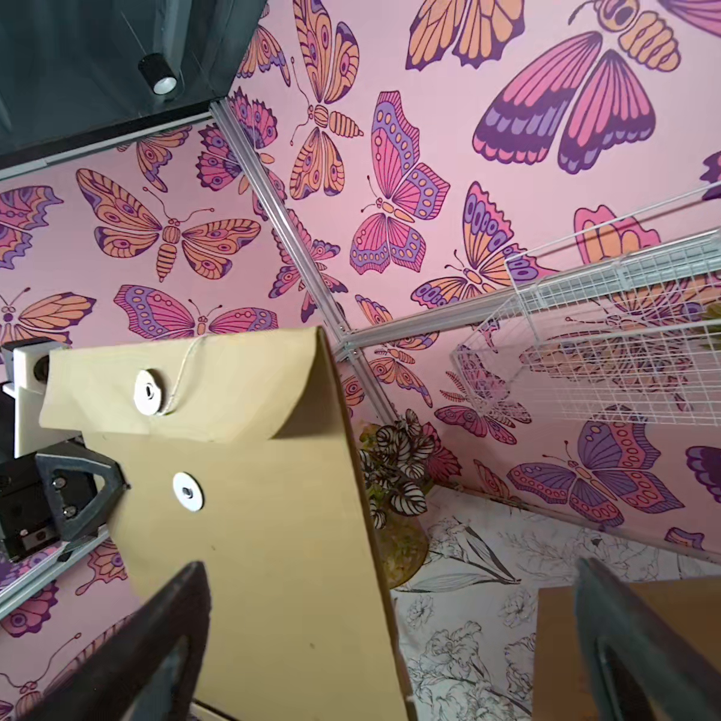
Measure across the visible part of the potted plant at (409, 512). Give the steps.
Real size ≈ 28.3 cm
Opposite edges: (392, 424), (420, 566)
Size in pixels = sqrt((420 - 392)^2 + (566 - 424)^2) = 145 px
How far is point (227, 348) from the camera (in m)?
0.167
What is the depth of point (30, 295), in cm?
68.1
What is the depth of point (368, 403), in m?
1.014
